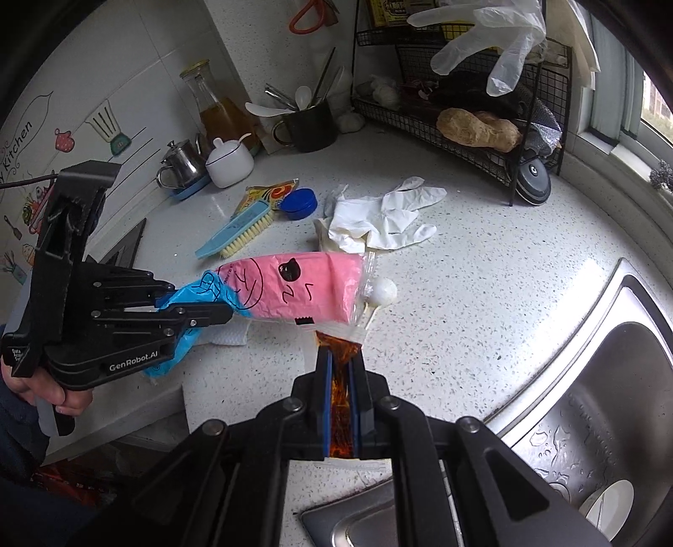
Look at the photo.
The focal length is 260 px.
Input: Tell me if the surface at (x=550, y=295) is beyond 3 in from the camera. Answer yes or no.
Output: yes
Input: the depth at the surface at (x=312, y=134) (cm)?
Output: It's 40.8 cm away.
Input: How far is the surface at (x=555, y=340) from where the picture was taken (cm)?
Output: The depth is 15.4 cm.
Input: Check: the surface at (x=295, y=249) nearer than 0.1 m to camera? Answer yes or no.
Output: no
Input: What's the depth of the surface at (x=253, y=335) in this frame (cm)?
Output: 23.7 cm from the camera.
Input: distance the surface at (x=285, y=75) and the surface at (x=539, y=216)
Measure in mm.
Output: The distance is about 510 mm.
